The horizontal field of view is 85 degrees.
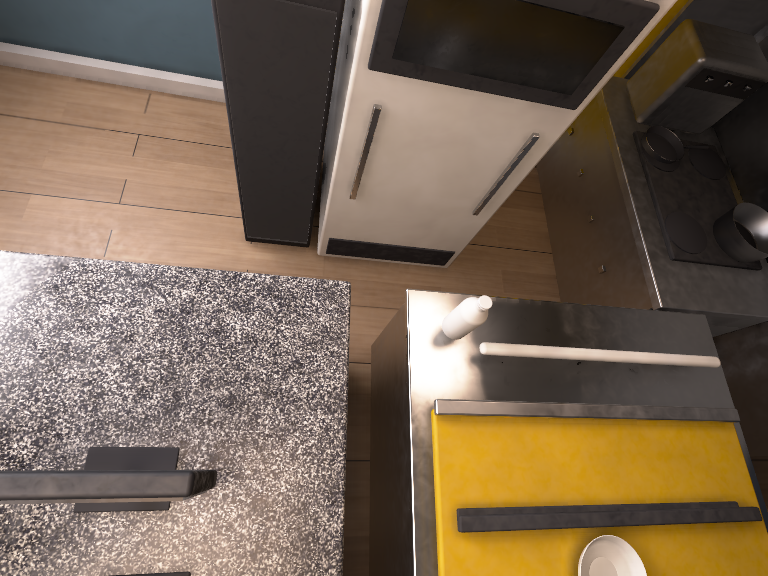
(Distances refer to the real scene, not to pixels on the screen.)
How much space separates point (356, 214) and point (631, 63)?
2.246 m

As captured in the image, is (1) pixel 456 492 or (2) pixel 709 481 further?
(2) pixel 709 481

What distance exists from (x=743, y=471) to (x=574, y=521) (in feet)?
2.859

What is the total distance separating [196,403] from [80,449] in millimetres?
343

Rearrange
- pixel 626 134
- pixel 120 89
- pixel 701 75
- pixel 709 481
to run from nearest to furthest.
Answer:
pixel 709 481, pixel 701 75, pixel 626 134, pixel 120 89

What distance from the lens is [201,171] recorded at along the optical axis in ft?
9.073

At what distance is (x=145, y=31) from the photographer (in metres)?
2.627

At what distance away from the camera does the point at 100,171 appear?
260.7 cm

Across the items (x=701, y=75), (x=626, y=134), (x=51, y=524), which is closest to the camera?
(x=51, y=524)

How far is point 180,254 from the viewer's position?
2.522m

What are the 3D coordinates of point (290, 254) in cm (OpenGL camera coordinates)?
(-59.5, 21.3, -268.4)

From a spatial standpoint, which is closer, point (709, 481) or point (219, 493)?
point (219, 493)

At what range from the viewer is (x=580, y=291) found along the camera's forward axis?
9.046 ft

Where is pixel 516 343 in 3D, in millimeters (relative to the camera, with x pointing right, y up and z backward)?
(560, -234, -1782)

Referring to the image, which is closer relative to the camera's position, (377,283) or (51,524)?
(51,524)

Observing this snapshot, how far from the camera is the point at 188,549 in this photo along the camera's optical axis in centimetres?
126.2

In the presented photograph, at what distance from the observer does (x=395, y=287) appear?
9.067 feet

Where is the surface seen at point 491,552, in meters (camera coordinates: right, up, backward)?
(0.360, -0.885, -1.412)

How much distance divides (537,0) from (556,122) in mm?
544

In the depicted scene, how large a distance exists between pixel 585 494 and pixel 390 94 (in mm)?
1637

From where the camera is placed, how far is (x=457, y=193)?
2.098 metres

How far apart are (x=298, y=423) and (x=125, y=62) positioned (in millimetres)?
2801

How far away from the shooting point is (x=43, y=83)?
108.22 inches
